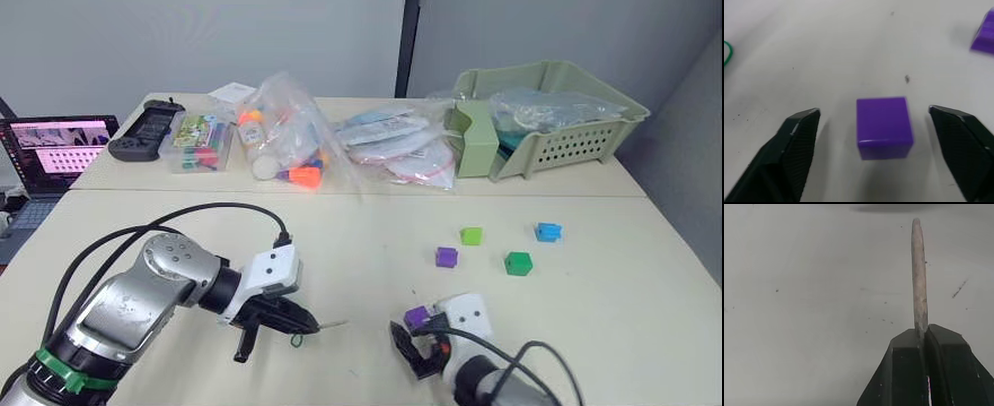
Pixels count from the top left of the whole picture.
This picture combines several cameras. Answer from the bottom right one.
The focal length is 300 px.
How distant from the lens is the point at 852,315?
16.0 cm

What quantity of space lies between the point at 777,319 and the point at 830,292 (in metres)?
0.030

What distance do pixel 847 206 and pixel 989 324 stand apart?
0.114 m

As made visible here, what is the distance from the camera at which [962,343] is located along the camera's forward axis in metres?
0.075

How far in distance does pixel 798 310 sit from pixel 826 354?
2.8 cm

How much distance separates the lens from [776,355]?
151mm

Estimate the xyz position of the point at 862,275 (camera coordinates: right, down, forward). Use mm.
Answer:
(3, -17, 170)

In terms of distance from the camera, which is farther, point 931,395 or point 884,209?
point 884,209

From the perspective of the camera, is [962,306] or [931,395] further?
[962,306]

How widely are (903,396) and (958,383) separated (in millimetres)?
13

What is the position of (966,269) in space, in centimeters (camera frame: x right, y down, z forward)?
(6.6, -2.2, 17.4)

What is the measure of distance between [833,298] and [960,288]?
7.4cm

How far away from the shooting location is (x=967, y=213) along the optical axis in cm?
19.0

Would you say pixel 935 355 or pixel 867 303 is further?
pixel 867 303

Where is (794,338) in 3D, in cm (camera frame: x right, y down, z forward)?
(-3.2, 1.7, 15.4)

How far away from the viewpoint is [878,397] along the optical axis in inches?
2.61

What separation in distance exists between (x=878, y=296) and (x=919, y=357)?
0.313 ft

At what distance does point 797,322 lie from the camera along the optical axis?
15.7 cm

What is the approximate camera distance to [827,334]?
0.509ft

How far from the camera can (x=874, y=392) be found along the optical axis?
0.223 ft

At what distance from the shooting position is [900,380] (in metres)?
0.065
